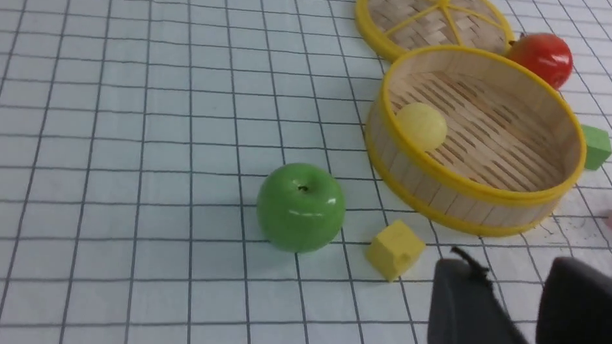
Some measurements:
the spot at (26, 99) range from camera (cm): 59.6
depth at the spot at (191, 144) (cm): 60.1
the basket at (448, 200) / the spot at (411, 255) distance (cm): 7.9
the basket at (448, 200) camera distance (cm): 57.1
